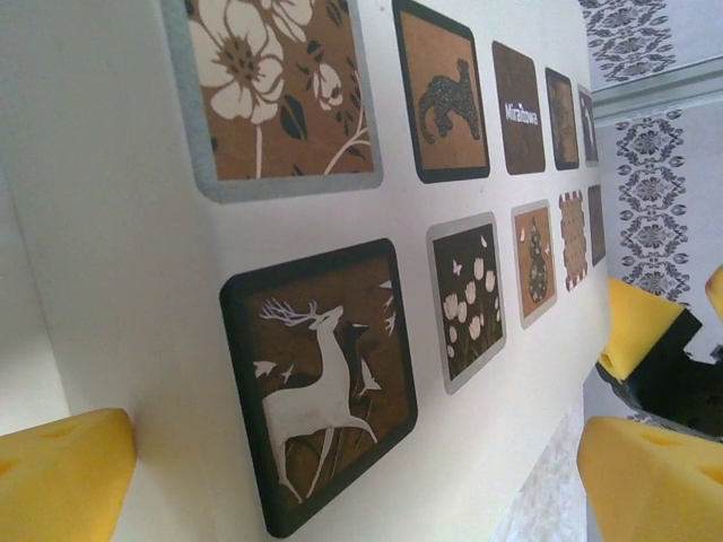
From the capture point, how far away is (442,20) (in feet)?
0.354

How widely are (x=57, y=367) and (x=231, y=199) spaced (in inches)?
3.00

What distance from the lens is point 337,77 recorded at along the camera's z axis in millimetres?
79

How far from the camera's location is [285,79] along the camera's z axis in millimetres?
72

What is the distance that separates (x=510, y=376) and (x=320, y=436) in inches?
3.08

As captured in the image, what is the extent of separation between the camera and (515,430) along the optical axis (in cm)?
14.1

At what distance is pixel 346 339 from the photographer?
81mm

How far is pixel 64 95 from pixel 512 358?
12.8 cm

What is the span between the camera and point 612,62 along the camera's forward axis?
0.507 metres

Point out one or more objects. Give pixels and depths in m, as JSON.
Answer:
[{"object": "box", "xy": [497, 453], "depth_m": 0.130}]

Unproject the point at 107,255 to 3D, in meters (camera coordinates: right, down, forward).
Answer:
(-0.044, -0.003, 0.079)

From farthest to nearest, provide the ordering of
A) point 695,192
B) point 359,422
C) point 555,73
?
point 695,192 → point 555,73 → point 359,422

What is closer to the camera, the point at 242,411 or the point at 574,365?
the point at 242,411

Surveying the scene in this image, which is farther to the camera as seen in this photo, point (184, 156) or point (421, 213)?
point (421, 213)

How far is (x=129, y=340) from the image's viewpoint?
3.17 inches

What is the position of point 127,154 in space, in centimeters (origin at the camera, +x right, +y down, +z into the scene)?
(-3.6, -1.9, 6.9)

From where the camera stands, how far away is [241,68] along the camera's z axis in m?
0.066

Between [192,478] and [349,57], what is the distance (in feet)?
0.264
